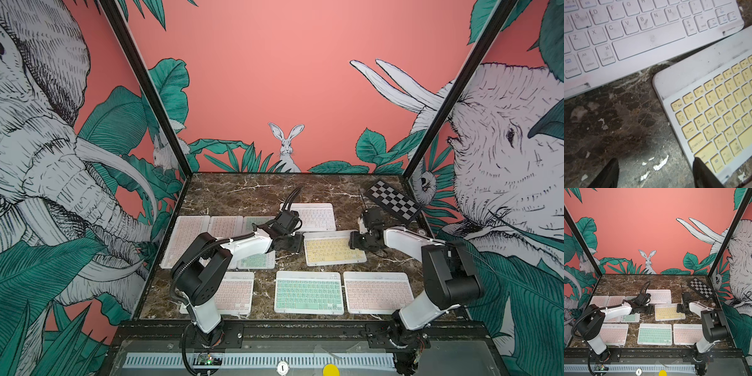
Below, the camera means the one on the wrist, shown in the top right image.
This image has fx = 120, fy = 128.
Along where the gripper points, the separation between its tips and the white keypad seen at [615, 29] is 0.080 m.
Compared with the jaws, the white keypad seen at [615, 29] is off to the left.
